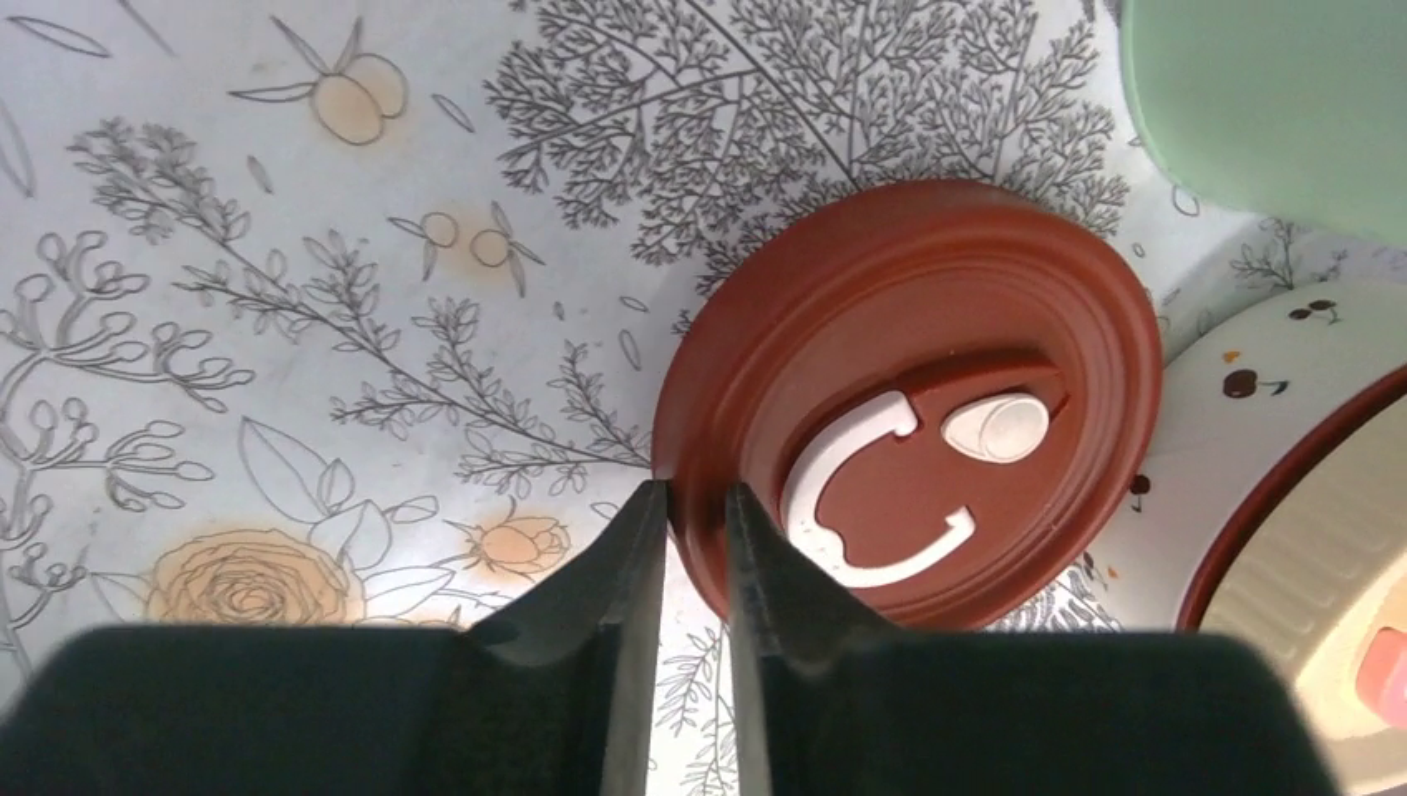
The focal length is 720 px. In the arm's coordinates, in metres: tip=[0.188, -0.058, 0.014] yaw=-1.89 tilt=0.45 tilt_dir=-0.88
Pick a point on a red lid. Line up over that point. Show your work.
Red lid: pixel (934, 294)
Going straight down, the gripper lands at: (696, 495)
Offset right in the image ≈ 0.045 m
Offset up in the image ≈ 0.042 m
Image right, in the arm's axes = (cos(yaw), sin(yaw)) = (cos(-1.89), sin(-1.89)) = (-0.314, -0.949)
Image up, in the arm's axes = (-sin(yaw), cos(yaw)) = (0.949, -0.314)
Move = offset right × image right + offset up × image up = 0.045 × (-0.314, -0.949) + 0.042 × (0.949, -0.314) = (0.026, -0.056) m
New position = tip + move = (0.188, -0.058) + (0.026, -0.056) = (0.214, -0.114) m
Length of the move = √(0.026² + (-0.056)²) = 0.062 m
Lined up to begin with (within 0.02 m)? 0.062 ≥ 0.02, so no
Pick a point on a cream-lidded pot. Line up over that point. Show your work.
Cream-lidded pot: pixel (1248, 548)
Going straight down, the gripper lands at: (696, 495)
Offset right in the image ≈ 0.108 m
Offset up in the image ≈ -0.007 m
Image right, in the arm's axes = (cos(yaw), sin(yaw)) = (cos(-1.89), sin(-1.89)) = (-0.314, -0.949)
Image up, in the arm's axes = (-sin(yaw), cos(yaw)) = (0.949, -0.314)
Move = offset right × image right + offset up × image up = 0.108 × (-0.314, -0.949) + (-0.007) × (0.949, -0.314) = (-0.041, -0.100) m
New position = tip + move = (0.188, -0.058) + (-0.041, -0.100) = (0.147, -0.158) m
Length of the move = √((-0.041)² + (-0.100)²) = 0.108 m
Lined up to begin with (within 0.02 m)? 0.108 ≥ 0.02, so no
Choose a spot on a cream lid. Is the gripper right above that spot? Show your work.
Cream lid: pixel (1311, 592)
Going straight down, the gripper lands at: (696, 495)
Offset right in the image ≈ 0.109 m
Offset up in the image ≈ -0.008 m
Image right, in the arm's axes = (cos(yaw), sin(yaw)) = (cos(-1.89), sin(-1.89)) = (-0.314, -0.949)
Image up, in the arm's axes = (-sin(yaw), cos(yaw)) = (0.949, -0.314)
Move = offset right × image right + offset up × image up = 0.109 × (-0.314, -0.949) + (-0.008) × (0.949, -0.314) = (-0.042, -0.101) m
New position = tip + move = (0.188, -0.058) + (-0.042, -0.101) = (0.146, -0.159) m
Length of the move = √((-0.042)² + (-0.101)²) = 0.109 m
Lined up (within 0.02 m)? 0.109 ≥ 0.02, so no
